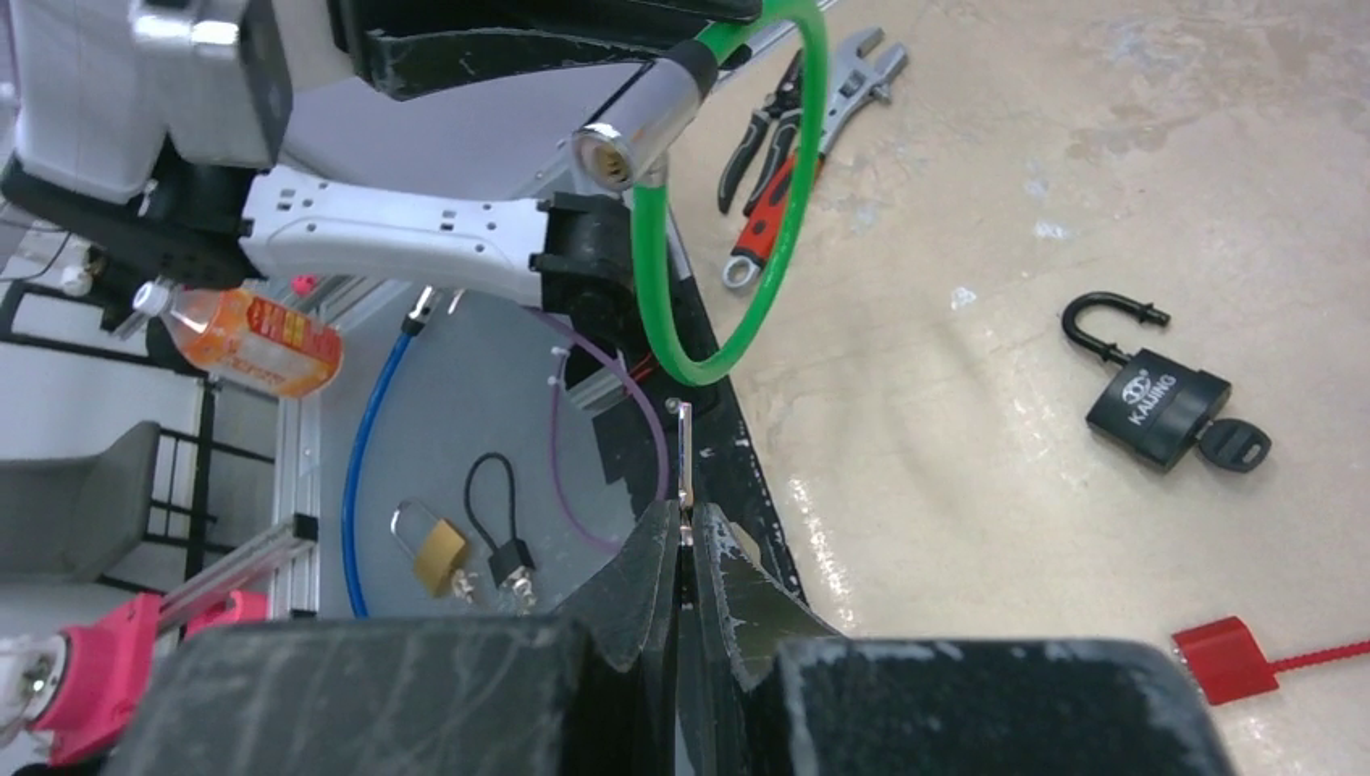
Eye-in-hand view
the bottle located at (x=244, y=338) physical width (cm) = 9.7
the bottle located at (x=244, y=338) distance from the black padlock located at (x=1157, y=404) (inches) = 32.6
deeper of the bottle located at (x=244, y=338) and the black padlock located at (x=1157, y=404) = bottle
